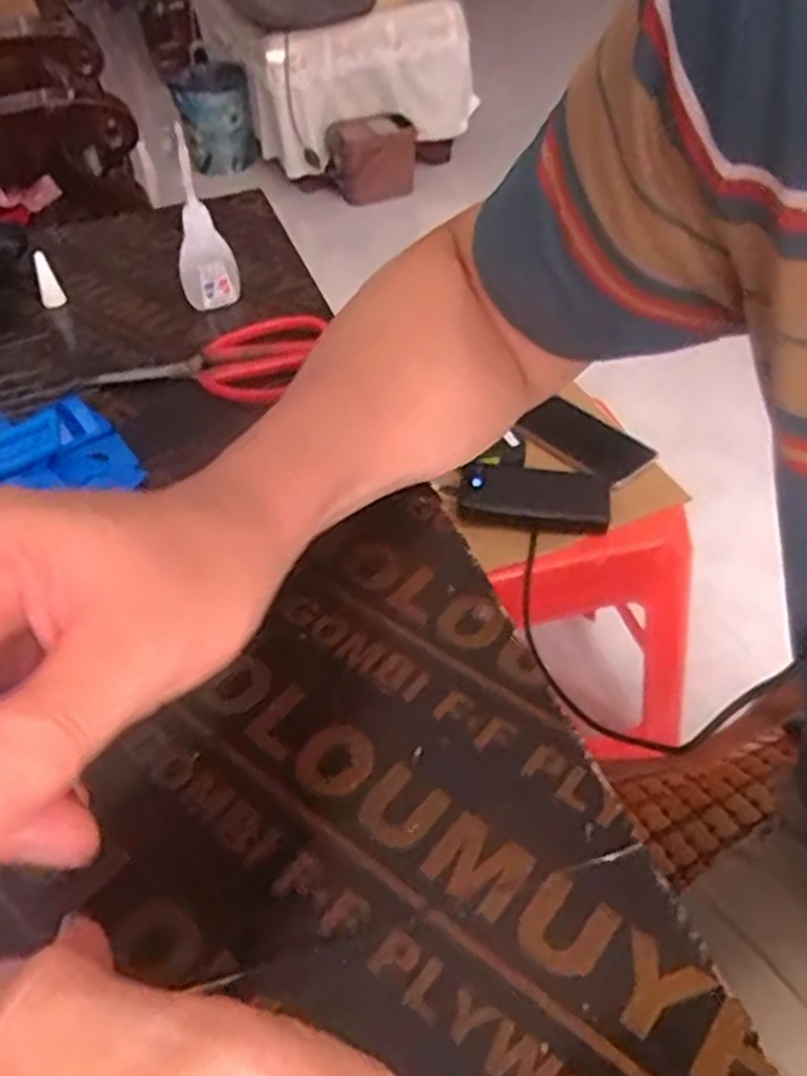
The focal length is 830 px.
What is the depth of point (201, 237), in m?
0.499
